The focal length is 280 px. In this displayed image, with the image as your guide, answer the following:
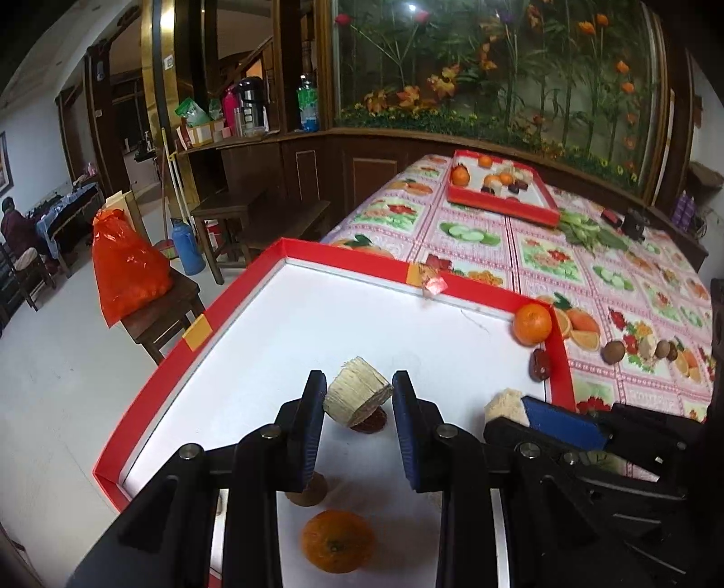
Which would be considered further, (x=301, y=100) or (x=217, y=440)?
(x=301, y=100)

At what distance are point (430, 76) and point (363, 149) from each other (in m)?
0.51

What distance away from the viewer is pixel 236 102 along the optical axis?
1.26m

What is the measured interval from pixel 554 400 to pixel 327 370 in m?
0.16

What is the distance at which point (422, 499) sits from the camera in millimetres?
119

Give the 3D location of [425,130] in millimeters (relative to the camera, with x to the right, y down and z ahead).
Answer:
(318, -837, 1112)

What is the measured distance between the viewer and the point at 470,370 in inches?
7.31

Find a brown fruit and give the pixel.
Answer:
[308, 493]

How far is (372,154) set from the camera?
1.23 m

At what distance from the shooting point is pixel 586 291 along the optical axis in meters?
0.26

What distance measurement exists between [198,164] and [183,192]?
0.23 meters

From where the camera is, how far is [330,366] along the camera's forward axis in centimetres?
18.8

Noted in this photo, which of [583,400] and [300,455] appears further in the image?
[583,400]

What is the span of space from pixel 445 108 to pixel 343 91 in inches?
20.43

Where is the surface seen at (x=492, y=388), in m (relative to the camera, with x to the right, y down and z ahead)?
(0.093, 0.058, 0.173)

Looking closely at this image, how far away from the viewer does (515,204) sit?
1.232 ft

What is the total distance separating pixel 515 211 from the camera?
1.255 feet

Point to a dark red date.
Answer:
[371, 423]
